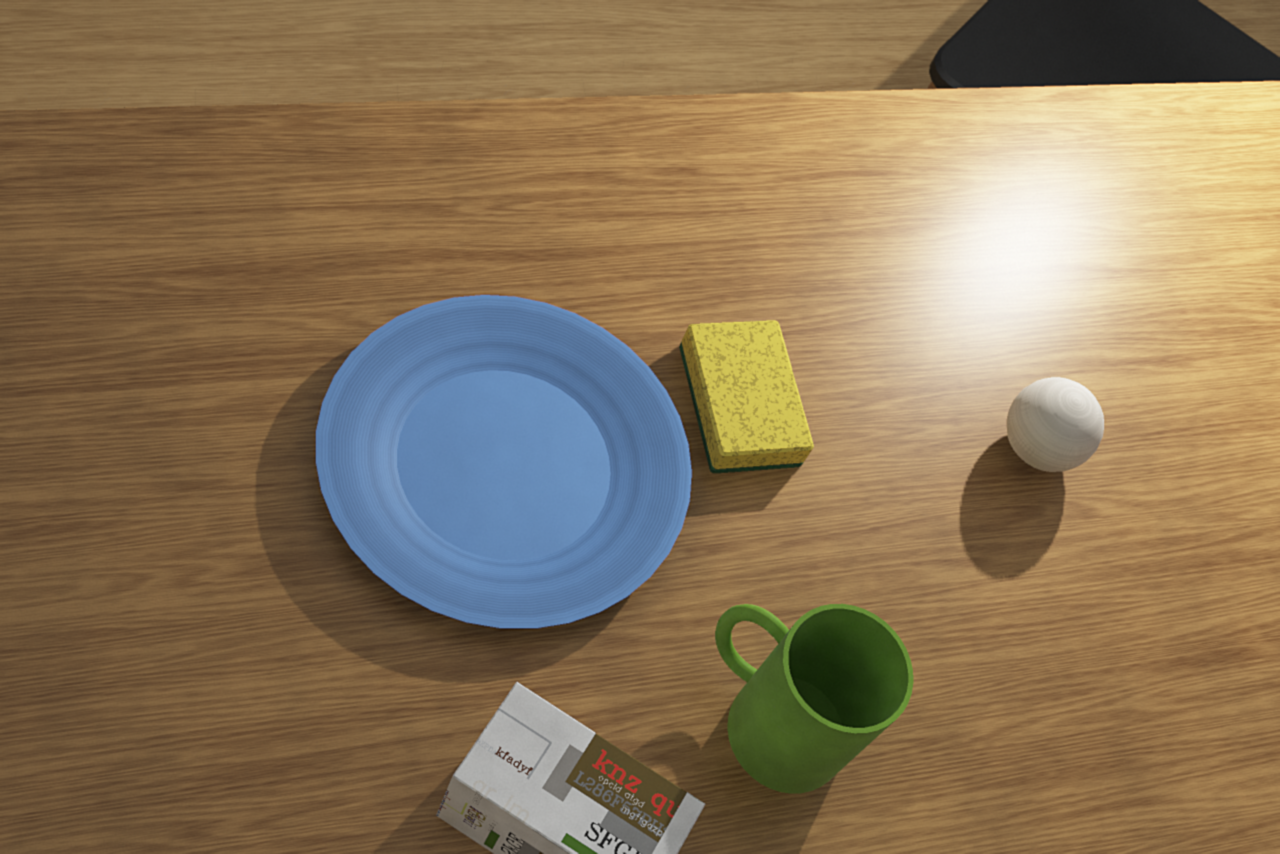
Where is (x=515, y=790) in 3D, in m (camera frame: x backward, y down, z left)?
(-0.839, 0.195, 0.067)

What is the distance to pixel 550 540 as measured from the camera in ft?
3.275

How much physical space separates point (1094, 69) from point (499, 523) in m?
1.311

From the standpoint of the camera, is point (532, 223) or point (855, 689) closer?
point (855, 689)

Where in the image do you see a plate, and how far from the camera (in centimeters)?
(503,461), 101.9 centimeters

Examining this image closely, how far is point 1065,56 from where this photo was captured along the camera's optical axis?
1995mm

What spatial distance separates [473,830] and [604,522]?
22.2 cm

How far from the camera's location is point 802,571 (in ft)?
3.394

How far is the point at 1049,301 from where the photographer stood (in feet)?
3.951

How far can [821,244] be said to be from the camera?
3.870 ft

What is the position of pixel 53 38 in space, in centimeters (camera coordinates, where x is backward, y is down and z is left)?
(-221.3, -55.1, 83.1)

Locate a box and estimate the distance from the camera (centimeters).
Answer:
[561, 789], 84.5 centimeters

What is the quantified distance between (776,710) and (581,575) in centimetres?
16.3

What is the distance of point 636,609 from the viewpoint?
3.256 feet

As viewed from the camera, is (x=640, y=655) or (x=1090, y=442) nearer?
(x=640, y=655)

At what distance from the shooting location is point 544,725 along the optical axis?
0.861 m

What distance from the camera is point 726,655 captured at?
95.3 centimetres

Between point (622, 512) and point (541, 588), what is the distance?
8.0 cm

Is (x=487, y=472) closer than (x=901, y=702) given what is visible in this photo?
No
